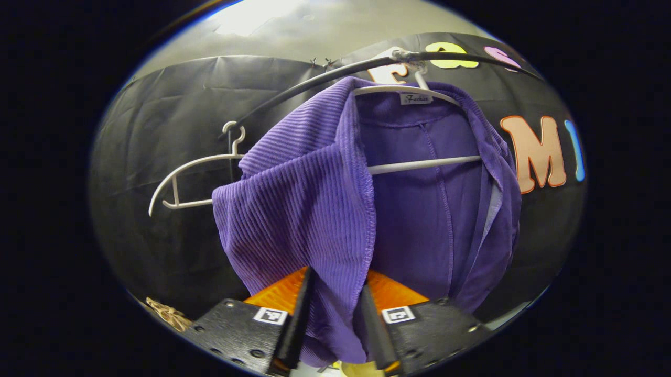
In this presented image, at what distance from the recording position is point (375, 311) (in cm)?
6.5

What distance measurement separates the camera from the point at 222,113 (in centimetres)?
45.0

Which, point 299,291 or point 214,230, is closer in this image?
point 299,291

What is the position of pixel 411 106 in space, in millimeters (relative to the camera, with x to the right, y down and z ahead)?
(85, -108, 152)

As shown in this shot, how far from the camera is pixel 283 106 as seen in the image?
0.633m

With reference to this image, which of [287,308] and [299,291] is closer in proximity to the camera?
[287,308]

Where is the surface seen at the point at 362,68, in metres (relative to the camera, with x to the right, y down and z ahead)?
(0.036, -0.189, 0.168)

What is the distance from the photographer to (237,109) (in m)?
0.494

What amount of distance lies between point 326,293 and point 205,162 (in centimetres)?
55.2

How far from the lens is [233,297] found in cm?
43.7

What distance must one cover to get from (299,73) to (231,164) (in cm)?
81.0

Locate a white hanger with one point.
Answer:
[420,164]

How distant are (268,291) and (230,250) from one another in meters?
0.052

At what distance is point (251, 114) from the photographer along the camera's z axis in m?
0.259

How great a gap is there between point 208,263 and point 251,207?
57.4cm

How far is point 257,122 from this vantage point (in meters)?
0.551

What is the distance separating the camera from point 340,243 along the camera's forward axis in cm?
10.9

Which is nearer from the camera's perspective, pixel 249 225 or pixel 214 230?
pixel 249 225

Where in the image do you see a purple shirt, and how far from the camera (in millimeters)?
(335, 209), 107 millimeters
